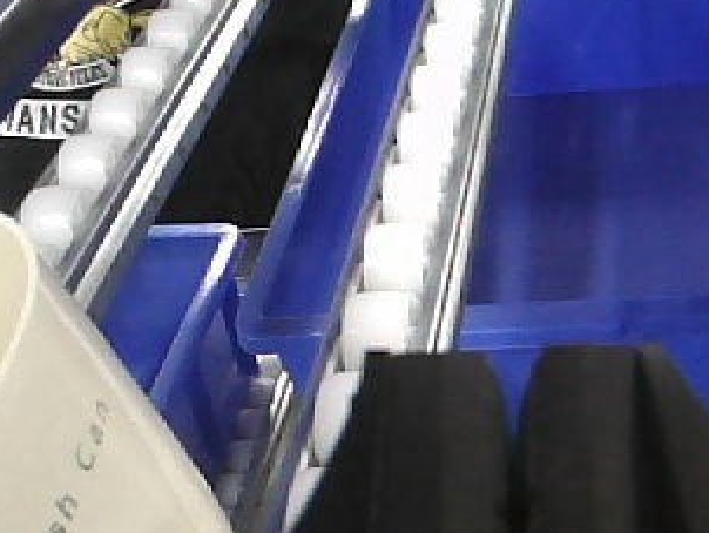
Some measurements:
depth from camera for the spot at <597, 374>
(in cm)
About 10.8 centimetres.
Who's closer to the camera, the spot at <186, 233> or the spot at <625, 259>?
The spot at <625, 259>.
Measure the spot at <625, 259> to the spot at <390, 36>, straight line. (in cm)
About 29.2 centimetres.
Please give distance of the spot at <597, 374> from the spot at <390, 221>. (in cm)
About 33.4 centimetres.
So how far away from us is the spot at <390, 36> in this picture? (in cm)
About 100.1 centimetres.
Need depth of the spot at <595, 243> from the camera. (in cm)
About 89.3 centimetres.
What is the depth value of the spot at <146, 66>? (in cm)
About 56.5 centimetres.
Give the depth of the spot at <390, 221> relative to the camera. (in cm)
About 44.1 centimetres.
